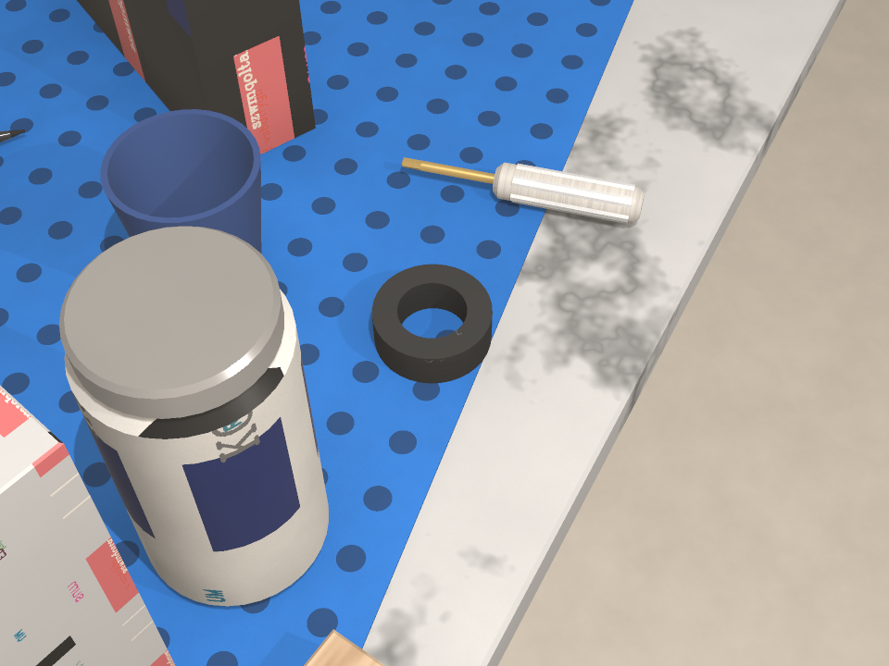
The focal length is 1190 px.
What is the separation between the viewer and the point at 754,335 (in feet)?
4.454

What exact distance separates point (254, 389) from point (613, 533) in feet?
2.893

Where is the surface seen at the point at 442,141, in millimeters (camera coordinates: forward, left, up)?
(636, 1, 102)

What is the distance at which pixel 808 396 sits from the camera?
130.7 cm

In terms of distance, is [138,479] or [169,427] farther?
[138,479]

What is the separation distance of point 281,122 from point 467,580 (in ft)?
0.883

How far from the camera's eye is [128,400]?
363 mm

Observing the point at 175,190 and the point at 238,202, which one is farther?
the point at 175,190

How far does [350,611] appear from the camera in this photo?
18.76 inches

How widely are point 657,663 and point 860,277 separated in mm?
552

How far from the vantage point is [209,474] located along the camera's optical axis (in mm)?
392

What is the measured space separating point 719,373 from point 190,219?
932 mm

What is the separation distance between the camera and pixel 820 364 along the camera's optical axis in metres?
1.332

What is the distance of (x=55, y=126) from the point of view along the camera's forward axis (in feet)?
2.120

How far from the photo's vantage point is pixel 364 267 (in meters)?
0.584

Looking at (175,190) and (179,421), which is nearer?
(179,421)

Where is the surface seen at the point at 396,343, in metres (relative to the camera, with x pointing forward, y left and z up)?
(0.533, 0.021, -0.005)
